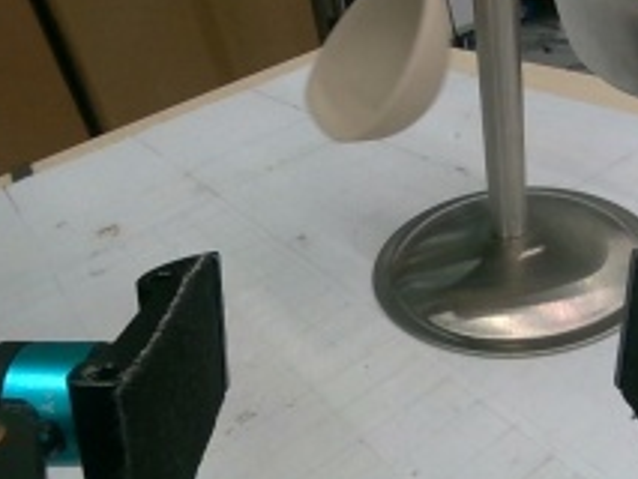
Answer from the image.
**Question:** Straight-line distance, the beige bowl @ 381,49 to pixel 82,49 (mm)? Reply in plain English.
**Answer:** The distance separating the beige bowl @ 381,49 and pixel 82,49 is roughly 1719 millimetres.

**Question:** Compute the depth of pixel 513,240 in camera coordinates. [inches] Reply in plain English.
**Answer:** In camera coordinates, pixel 513,240 has a depth of 12.9 inches.

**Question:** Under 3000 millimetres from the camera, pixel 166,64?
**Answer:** Yes

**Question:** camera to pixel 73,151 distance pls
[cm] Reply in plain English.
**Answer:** From the viewpoint of this photo, pixel 73,151 is 69.7 centimetres away.

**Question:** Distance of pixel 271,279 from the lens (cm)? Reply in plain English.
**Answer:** From the viewpoint of this photo, pixel 271,279 is 37.8 centimetres away.

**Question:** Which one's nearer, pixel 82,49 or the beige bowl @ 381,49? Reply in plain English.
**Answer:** Comparing pixel 82,49 and the beige bowl @ 381,49, the smaller distance from the camera belongs to the beige bowl @ 381,49.

